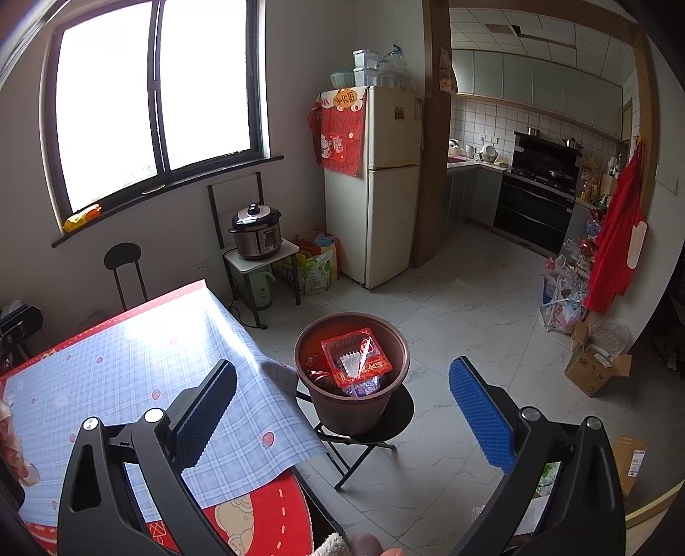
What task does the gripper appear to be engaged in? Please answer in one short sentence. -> The gripper appears to be handling packaged items at a bucket beside the table.
what is distance of the red plastic food tray near [358, 357] to the camera
[mm] -> 601 millimetres
What distance is the spot at pixel [196, 100] from the camera at (mm)? -> 1162 millimetres
If I'm looking through this camera, how far away is the small black folding stool near [364, 432] (mm)? -> 662 millimetres
What's the depth of the spot near [129, 342] in this frame (mm)? -> 534 millimetres
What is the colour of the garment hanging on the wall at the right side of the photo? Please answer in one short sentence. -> The hanging garment is red.
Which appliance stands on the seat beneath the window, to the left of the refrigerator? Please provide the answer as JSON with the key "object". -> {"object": "electric cooker"}
